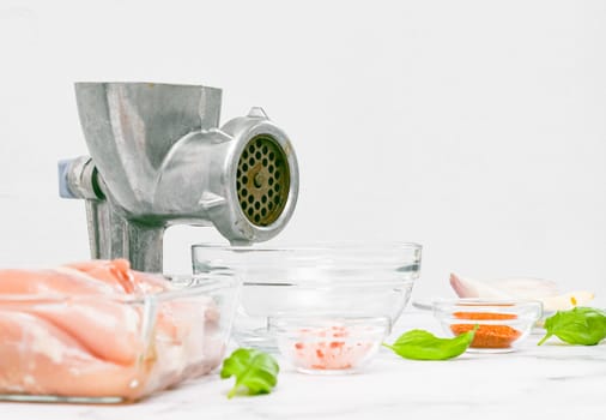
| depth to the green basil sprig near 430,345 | 111.5 centimeters. |
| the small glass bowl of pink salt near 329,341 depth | 103.9 centimeters. |
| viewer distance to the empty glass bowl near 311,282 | 113.0 centimeters. |
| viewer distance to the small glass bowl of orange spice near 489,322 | 116.1 centimeters. |
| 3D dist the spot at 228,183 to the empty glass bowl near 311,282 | 14.8 centimeters. |
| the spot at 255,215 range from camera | 128.0 centimeters. |
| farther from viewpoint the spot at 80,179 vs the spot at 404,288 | The spot at 80,179. |
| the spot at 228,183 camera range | 124.4 centimeters. |
